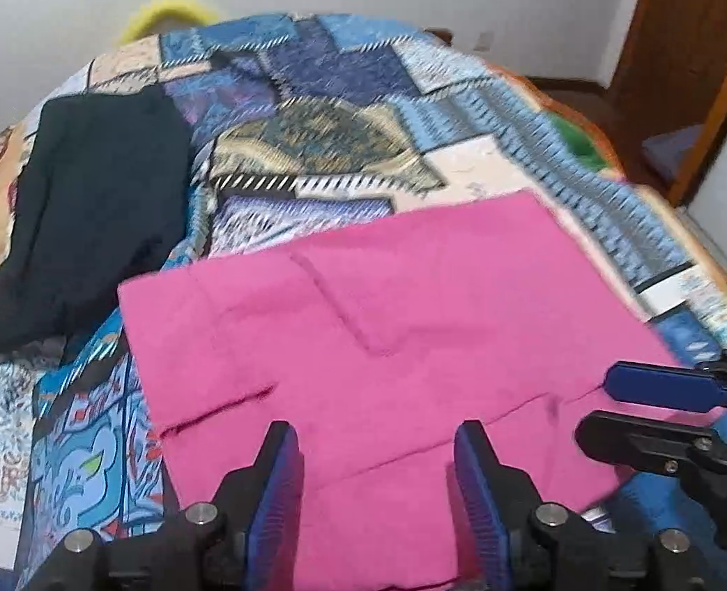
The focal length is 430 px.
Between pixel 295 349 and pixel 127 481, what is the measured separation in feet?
0.317

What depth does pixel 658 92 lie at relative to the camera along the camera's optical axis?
1594mm

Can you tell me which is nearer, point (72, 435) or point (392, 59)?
point (72, 435)

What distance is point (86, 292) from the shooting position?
0.306 metres

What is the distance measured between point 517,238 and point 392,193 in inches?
5.17

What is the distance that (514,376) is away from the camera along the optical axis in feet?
0.601

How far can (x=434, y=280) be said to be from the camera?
23.4 cm

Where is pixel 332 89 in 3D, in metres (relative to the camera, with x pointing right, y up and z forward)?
(-0.047, 0.308, 0.588)

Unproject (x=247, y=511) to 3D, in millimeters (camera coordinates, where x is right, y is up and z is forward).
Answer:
(-24, -43, 77)

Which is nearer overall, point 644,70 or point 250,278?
point 250,278

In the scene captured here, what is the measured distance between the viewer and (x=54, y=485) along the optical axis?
0.549ft

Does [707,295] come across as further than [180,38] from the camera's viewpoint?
No

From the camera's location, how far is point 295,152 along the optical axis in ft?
1.287

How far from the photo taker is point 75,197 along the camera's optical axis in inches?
14.02

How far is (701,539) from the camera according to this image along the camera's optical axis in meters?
0.132

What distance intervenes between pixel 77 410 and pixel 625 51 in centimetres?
253.5

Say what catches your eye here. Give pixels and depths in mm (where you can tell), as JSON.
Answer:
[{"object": "dark folded garment", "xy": [96, 204], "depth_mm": 349}, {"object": "pink pants", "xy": [375, 357], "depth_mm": 183}, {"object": "patchwork bedspread", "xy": [347, 106], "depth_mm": 502}, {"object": "door", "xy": [716, 15]}]

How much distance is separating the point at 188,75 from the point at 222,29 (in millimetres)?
166
